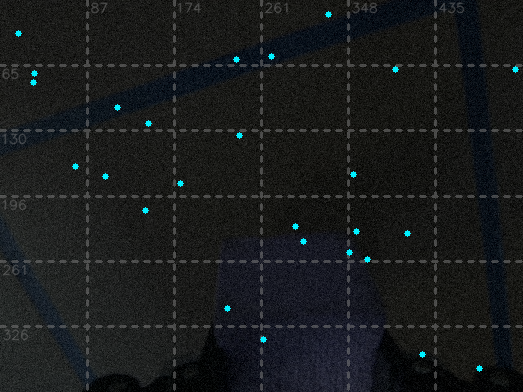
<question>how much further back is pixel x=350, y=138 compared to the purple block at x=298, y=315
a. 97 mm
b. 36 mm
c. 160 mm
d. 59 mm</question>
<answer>d</answer>
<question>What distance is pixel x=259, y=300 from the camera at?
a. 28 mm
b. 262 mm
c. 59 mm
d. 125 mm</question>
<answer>d</answer>
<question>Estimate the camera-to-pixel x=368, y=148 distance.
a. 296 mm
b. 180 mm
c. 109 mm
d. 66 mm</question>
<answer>b</answer>
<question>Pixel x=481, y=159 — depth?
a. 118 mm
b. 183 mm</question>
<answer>b</answer>
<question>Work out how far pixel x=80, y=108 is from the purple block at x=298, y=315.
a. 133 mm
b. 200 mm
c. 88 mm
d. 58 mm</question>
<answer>a</answer>
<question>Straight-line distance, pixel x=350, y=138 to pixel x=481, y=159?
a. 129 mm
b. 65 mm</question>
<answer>b</answer>
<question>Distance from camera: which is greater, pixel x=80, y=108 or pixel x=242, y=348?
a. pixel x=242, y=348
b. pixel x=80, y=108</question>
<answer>b</answer>
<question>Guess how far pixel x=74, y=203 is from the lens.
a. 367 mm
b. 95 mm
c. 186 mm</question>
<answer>c</answer>
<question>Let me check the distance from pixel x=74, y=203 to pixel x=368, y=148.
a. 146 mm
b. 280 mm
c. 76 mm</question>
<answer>a</answer>
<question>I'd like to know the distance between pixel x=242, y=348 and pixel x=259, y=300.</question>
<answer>16 mm</answer>
